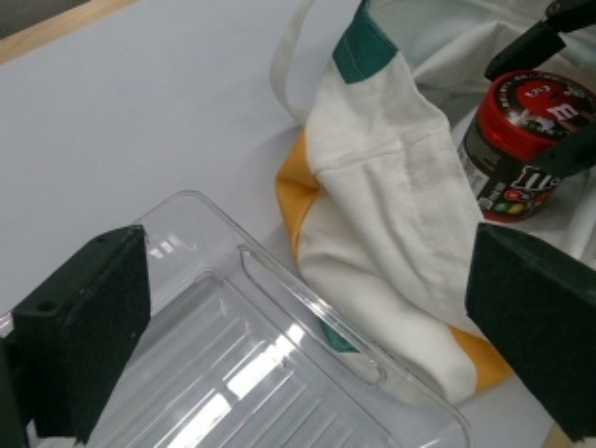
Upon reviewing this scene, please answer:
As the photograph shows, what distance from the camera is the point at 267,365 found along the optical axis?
0.22 meters

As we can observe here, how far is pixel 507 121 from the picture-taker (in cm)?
23.6

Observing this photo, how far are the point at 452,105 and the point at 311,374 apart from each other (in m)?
0.25

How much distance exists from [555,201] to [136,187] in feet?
0.96

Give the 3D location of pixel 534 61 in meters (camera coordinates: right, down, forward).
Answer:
(0.146, -0.101, 0.268)

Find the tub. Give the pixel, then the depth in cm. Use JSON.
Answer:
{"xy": [528, 138], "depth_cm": 23.1}

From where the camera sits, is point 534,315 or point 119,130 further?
point 119,130

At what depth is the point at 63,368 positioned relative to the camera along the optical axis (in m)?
0.06

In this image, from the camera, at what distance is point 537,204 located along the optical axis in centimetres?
27.4

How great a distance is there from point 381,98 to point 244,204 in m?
0.11

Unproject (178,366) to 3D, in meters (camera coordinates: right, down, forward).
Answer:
(-0.065, 0.078, 0.220)

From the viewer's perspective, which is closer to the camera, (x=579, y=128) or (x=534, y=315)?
(x=534, y=315)

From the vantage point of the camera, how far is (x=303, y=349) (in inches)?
9.02

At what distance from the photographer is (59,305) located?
62 millimetres

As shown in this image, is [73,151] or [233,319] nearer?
[233,319]

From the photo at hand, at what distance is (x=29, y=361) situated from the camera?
0.200ft

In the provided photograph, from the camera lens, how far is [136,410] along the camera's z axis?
206 millimetres

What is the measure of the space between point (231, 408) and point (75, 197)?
18.3 cm
